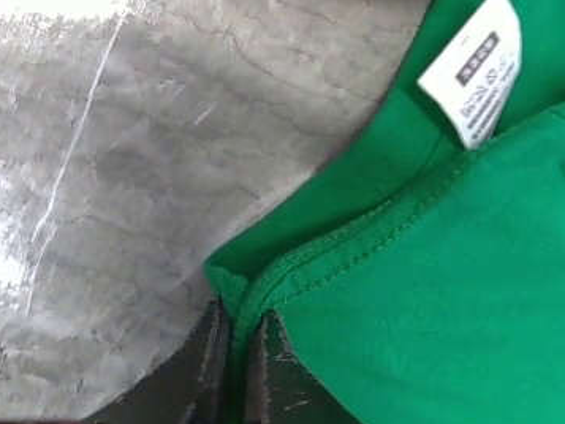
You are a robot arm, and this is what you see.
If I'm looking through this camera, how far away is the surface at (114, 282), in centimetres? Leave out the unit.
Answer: 14.8
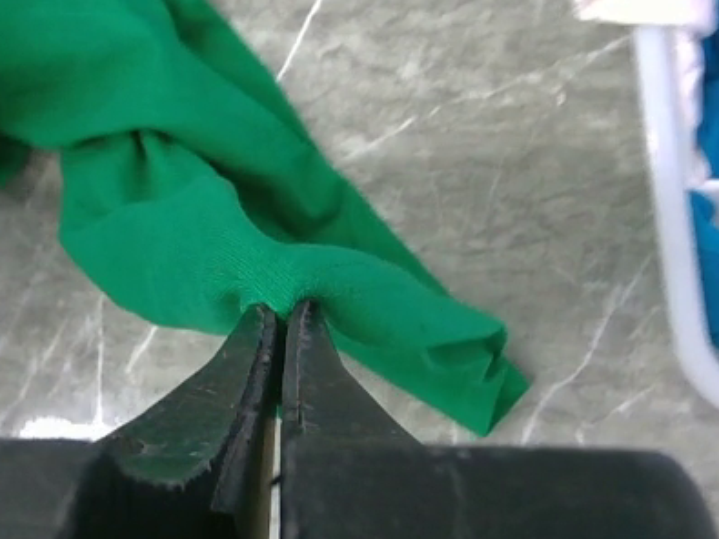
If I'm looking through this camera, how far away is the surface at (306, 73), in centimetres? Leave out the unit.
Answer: 42.2
